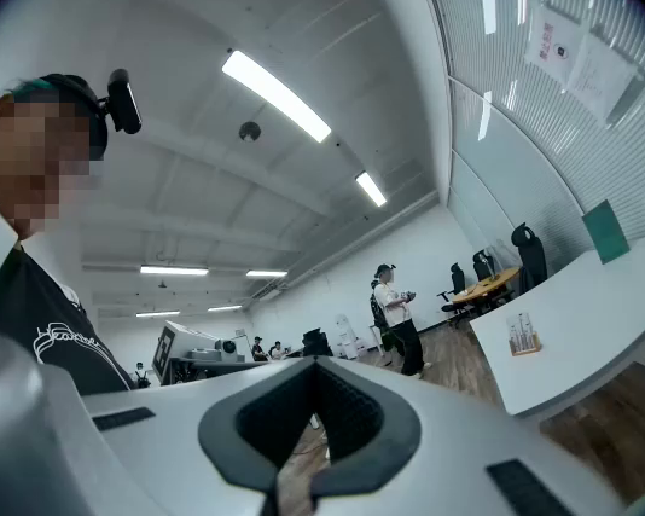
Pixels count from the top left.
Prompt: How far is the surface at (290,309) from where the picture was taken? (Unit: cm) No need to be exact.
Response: 621 cm

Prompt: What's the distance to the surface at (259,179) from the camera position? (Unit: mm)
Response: 2966 mm

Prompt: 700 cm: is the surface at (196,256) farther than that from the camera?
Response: no

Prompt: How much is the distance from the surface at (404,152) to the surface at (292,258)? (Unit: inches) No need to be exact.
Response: 171 in

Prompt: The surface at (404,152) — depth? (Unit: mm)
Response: 3516 mm

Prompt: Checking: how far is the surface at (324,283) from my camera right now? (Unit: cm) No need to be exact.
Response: 566 cm

